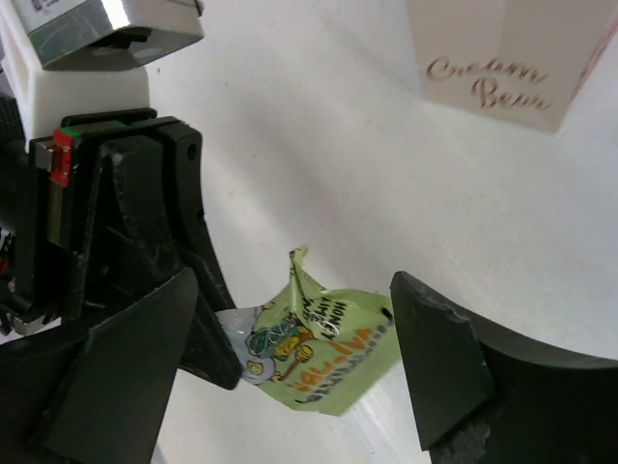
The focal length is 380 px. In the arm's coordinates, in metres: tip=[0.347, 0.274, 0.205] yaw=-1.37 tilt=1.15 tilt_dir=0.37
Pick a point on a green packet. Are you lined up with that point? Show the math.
Green packet: pixel (314, 347)
Spot straight below the gripper: (314, 286)
Offset right in the image: about -0.001 m
Offset up in the image: about -0.027 m
Image right, in the arm's axes = (cos(yaw), sin(yaw)) = (cos(-1.37), sin(-1.37)) = (0.199, -0.980)
Image up, in the arm's axes = (-sin(yaw), cos(yaw)) = (0.980, 0.199)
Move = offset right * image right + offset up * image up = -0.001 * (0.199, -0.980) + (-0.027) * (0.980, 0.199) = (-0.027, -0.004) m
New position = tip + move = (0.347, 0.274) + (-0.027, -0.004) = (0.320, 0.270) m
Distance to move = sqrt((-0.027)^2 + (-0.004)^2) = 0.027 m
Lined up (within 0.02 m)? 0.027 >= 0.02, so no
